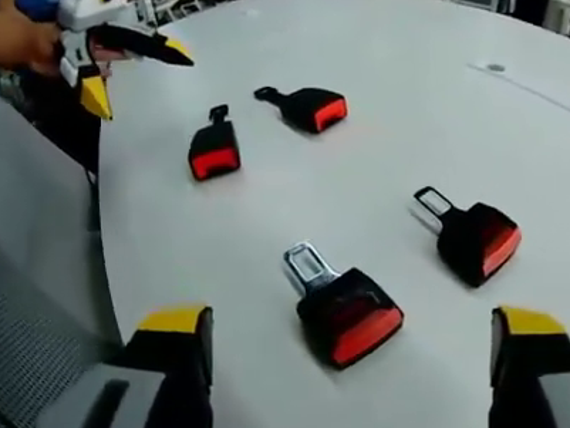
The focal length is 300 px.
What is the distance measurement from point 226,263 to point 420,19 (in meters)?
0.78

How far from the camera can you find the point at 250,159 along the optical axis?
0.31m

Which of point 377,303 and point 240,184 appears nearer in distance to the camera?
point 377,303

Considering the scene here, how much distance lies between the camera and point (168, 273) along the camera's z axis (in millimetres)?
232

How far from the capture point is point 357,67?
424 mm

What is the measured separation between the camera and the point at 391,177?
252mm

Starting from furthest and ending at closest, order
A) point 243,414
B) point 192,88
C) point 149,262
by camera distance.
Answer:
point 192,88 > point 149,262 > point 243,414

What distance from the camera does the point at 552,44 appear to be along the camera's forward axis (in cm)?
44.9

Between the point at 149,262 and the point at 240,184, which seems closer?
the point at 149,262

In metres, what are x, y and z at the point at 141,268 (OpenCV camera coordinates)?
(-0.127, 0.049, 0.240)

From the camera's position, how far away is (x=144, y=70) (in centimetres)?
67.1

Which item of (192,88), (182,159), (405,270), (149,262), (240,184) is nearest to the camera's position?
(405,270)

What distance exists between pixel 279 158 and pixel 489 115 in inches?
10.14

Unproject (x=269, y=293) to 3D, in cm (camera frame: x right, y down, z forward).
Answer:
(-1.2, 5.5, 20.4)

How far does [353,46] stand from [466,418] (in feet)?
1.92

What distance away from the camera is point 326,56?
0.48 metres

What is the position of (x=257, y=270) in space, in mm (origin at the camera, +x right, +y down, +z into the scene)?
(-20, 42, 219)

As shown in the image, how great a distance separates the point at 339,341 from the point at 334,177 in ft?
0.52

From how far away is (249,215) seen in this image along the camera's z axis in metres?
0.26

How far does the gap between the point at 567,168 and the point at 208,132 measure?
393 millimetres

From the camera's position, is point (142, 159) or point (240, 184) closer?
point (240, 184)

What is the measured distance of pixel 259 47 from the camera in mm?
584

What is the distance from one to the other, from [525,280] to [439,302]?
0.225 ft
